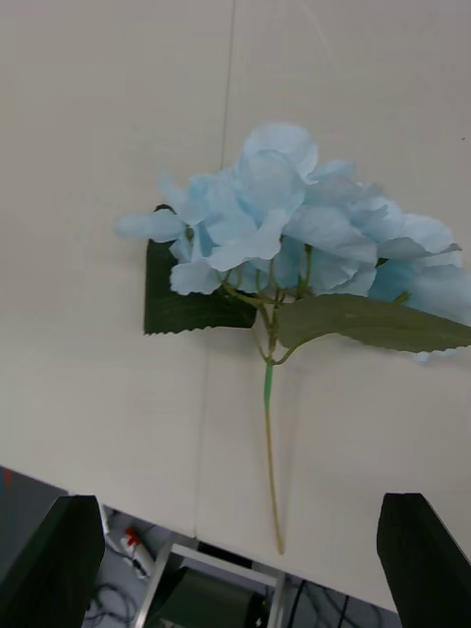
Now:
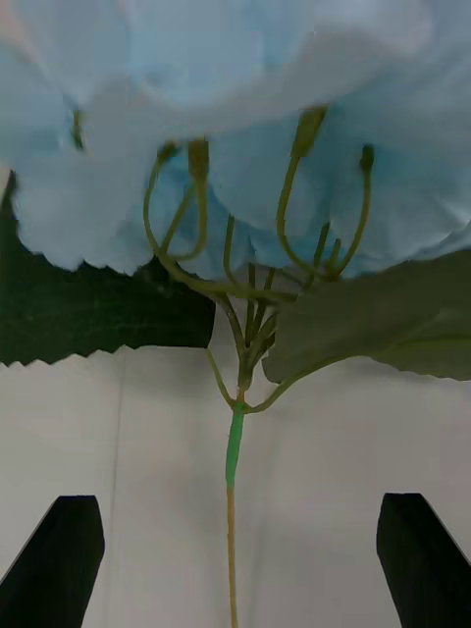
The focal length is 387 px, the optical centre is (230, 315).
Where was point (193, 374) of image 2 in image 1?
[245, 342]
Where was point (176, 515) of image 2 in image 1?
[236, 424]
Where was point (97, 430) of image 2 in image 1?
[192, 372]
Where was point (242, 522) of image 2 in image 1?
[274, 431]
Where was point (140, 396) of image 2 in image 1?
[216, 354]
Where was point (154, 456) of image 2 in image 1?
[223, 388]
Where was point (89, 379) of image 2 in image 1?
[188, 343]
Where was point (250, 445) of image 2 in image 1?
[277, 384]
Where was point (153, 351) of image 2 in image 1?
[223, 328]
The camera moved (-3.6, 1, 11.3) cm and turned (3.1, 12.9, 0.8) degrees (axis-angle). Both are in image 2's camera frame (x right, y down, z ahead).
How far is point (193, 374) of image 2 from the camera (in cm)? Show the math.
In image 1: (245, 342)
Lens distortion: small
With the camera's turn undone = (245, 342) rotated by (-3.1, -12.9, -0.8) degrees = (157, 364)
Disparity in x = 157 - 193 = -36 px
Pixels from centre = 157 - 230 = -73 px
Depth = (focal length × move right - pixels from centre × move ahead) / disparity = (387 × (-3.6) - (-73) × 11.3) / (-36) = (-1393.2 - (-824.9)) / (-36) = -568.3 / (-36) = 15.8 cm
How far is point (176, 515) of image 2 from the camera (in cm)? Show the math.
In image 1: (236, 424)
Lens distortion: small
With the camera's turn undone = (236, 424) rotated by (-3.1, -12.9, -0.8) degrees = (149, 450)
Disparity in y = 450 - 515 = -65 px
Pixels from centre = 450 - 315 = 135 px
Depth = (focal length × move down - pixels from centre × move ahead) / disparity = (387 × 1 - 135 × 11.3) / (-65) = (387 - 1525.5) / (-65) = -1138.5 / (-65) = 17.5 cm
